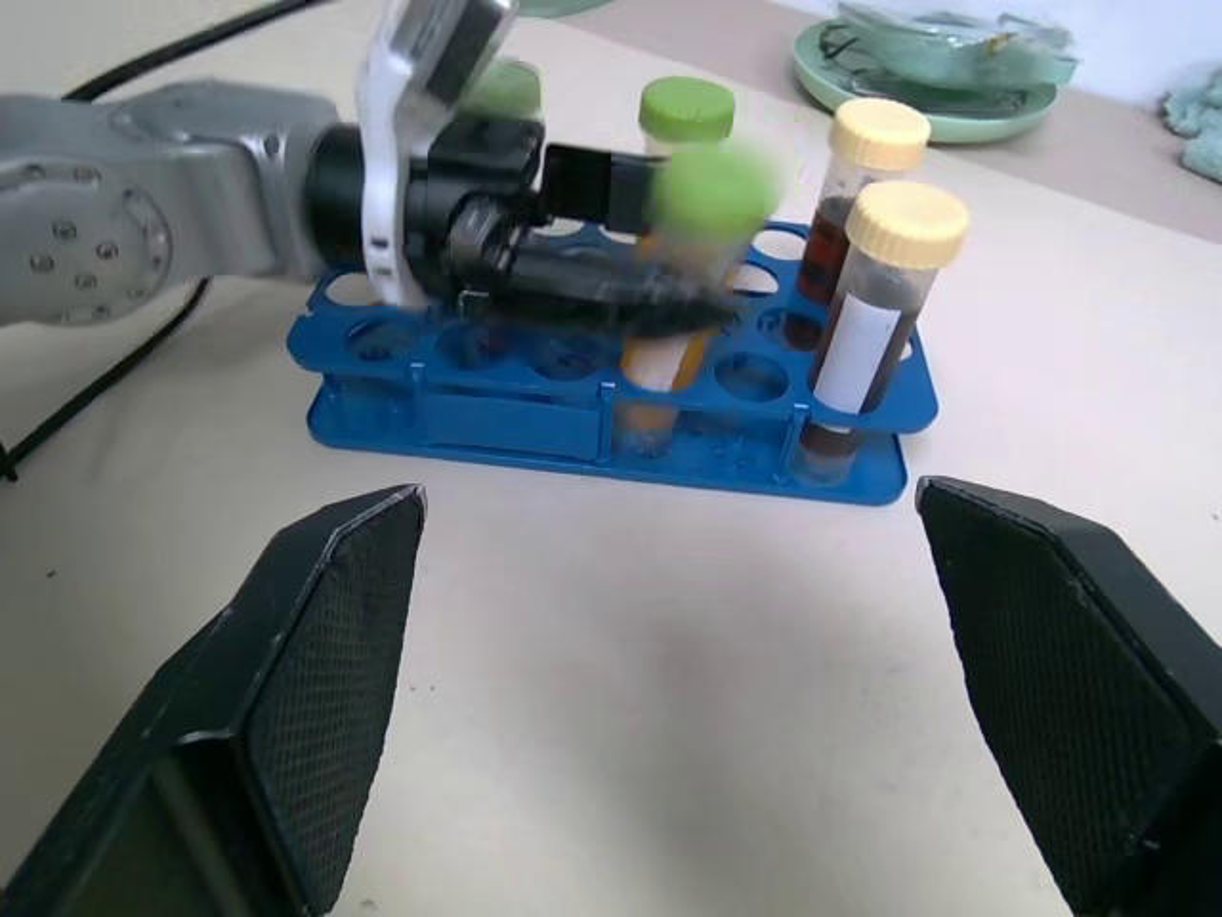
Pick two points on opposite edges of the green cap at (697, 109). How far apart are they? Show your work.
True span ~ 3.3 cm
Endpoints: (640, 109), (734, 109)
Apparent span = 734 - 640 = 94 px
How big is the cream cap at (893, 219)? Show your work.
True span ~ 3.2 cm
Endpoints: (854, 206), (961, 242)
Apparent span = sqrt((961 - 854)**2 + (242 - 206)**2) = 113 px
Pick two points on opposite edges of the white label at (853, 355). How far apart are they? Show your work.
True span ~ 1.7 cm
Endpoints: (829, 347), (880, 364)
Apparent span = sqrt((880 - 829)**2 + (364 - 347)**2) = 54 px
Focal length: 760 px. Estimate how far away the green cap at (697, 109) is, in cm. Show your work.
Distance = focal length * true span / apparent span = 760 * 3.3 / 94 = 26.7 cm
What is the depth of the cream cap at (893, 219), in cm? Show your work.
Distance = focal length * true span / apparent span = 760 * 3.2 / 113 = 21.5 cm
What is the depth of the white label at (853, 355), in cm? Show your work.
Distance = focal length * true span / apparent span = 760 * 1.7 / 54 = 23.9 cm
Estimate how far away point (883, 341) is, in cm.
23.9
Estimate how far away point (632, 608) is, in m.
0.258
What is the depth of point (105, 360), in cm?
32.6
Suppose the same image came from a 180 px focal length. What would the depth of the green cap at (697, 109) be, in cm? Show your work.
Distance = focal length * true span / apparent span = 180 * 3.3 / 94 = 6.3 cm
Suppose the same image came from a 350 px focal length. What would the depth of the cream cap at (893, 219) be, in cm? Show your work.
Distance = focal length * true span / apparent span = 350 * 3.2 / 113 = 9.9 cm
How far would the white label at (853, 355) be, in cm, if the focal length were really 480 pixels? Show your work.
Distance = focal length * true span / apparent span = 480 * 1.7 / 54 = 15.1 cm
